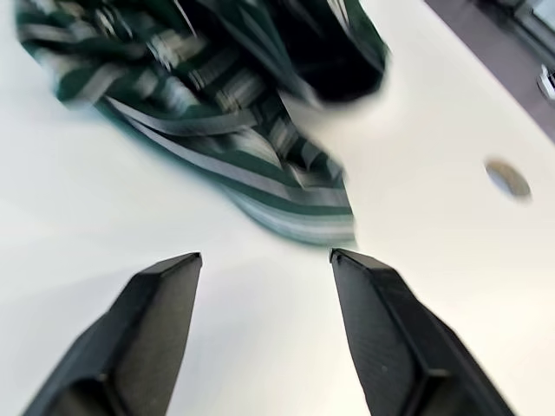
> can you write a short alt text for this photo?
two black gripper fingers reach over a white table toward a crumpled dark green striped cloth.
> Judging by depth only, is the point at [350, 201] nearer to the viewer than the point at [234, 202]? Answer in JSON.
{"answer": false}
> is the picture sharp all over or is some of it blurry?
some of it is blurry, especially the fabric near the top.
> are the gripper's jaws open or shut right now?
the gripper is open, with a clear gap between its two fingers.
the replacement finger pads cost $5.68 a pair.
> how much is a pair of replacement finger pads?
$5.68
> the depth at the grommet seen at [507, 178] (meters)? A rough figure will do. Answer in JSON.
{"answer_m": 0.27}
